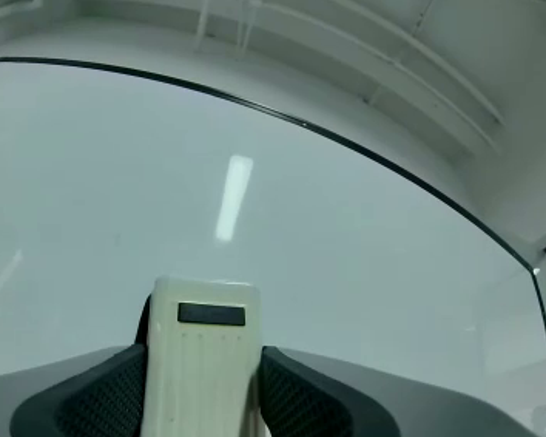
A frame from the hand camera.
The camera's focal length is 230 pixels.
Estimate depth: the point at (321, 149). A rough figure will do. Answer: about 28 cm
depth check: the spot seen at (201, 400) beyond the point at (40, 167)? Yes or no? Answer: no
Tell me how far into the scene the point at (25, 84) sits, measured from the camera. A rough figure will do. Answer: about 19 cm
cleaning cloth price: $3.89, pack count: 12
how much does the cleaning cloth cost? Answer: $3.89
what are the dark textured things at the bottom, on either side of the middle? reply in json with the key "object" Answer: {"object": "gripper fingers"}
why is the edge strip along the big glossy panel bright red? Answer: it's not red, it's black
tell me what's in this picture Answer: a gripper with an upright pale block between its fingers faces a big shiny white surface that reflects a light, with a white ceiling area above.
